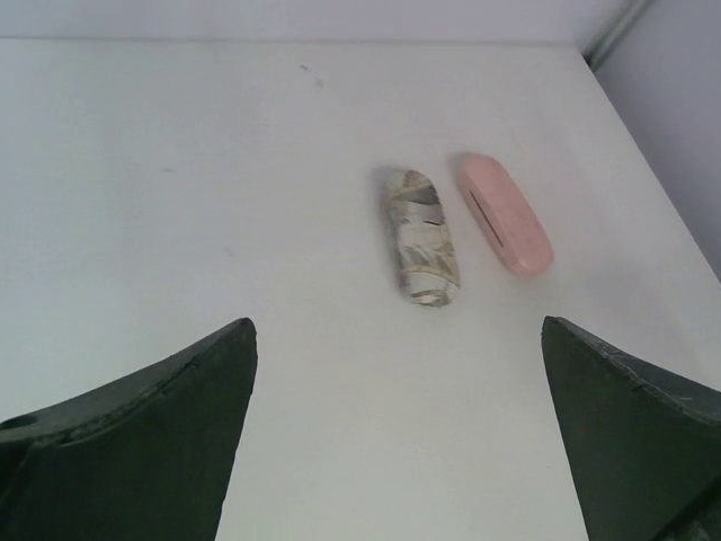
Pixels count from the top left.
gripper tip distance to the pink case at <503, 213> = 16.6 inches
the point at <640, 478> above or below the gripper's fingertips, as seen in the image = below
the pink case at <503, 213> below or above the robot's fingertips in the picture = above
